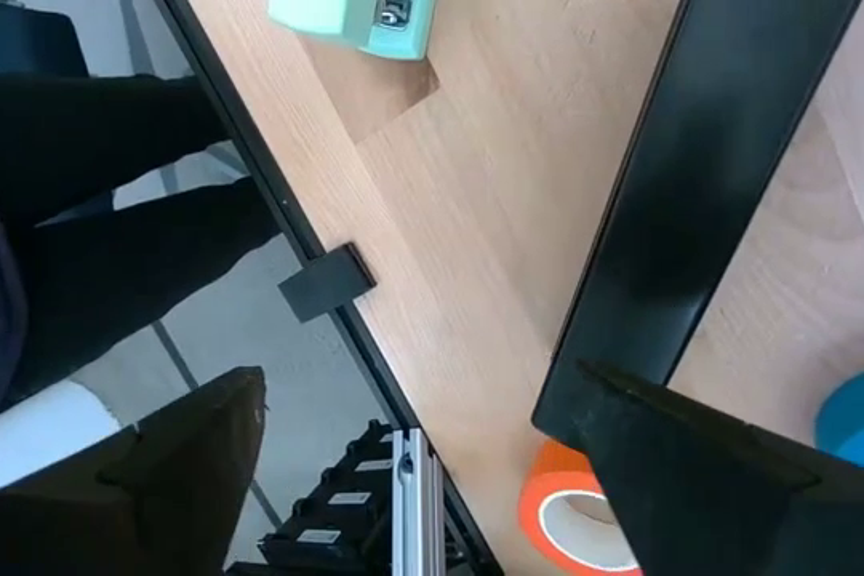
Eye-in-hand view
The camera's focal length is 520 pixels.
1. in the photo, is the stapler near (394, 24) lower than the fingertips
No.
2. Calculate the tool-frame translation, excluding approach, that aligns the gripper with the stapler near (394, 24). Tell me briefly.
1 mm to the left and 80 mm up.
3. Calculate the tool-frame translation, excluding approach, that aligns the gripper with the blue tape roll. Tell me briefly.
132 mm to the right and 33 mm down.
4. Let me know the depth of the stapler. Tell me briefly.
Roughly 177 mm from the viewpoint.
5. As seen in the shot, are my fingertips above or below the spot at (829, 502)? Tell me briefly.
In the shot, the fingertips are above the spot at (829, 502).
